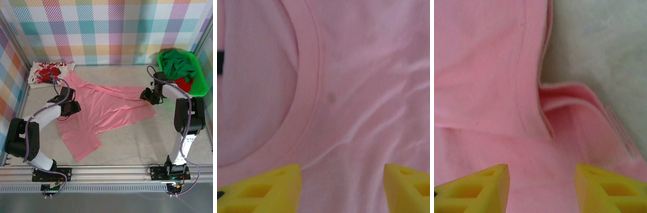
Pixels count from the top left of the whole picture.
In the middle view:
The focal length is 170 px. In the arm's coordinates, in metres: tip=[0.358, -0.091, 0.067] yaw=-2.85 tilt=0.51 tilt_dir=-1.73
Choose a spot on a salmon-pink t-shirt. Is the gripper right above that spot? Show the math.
Salmon-pink t-shirt: pixel (387, 89)
Spot straight below the gripper: (328, 152)
Error right in the picture ≈ 0.050 m
Error up in the picture ≈ 0.050 m
Picture right, in the arm's axes = (cos(yaw), sin(yaw)) = (cos(-2.85), sin(-2.85)) = (-0.958, -0.287)
Picture up, in the arm's axes = (-sin(yaw), cos(yaw)) = (0.287, -0.958)
Move = error right × picture right + error up × picture up = 0.050 × (-0.958, -0.287) + 0.050 × (0.287, -0.958) = (-0.034, -0.062) m
New position = tip + move = (0.358, -0.091) + (-0.034, -0.062) = (0.324, -0.153) m
Length of the move = √((-0.034)² + (-0.062)²) = 0.071 m
Lined up (within 0.02 m)? 0.071 ≥ 0.02, so no
